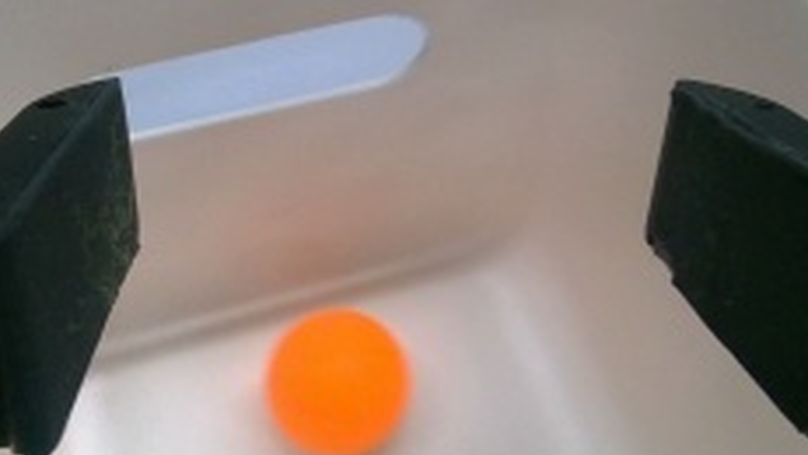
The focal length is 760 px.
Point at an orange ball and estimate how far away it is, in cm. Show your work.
Location: (337, 383)
Opposite edges: (267, 383), (407, 383)
Apparent span = 407 − 267 = 140 px
True span ≈ 4.0 cm
Depth = focal length × true span ÷ apparent span = 760 × 4.0 ÷ 140 = 21.7 cm
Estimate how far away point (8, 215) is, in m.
0.075
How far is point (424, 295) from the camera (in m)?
0.249
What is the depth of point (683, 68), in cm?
15.6
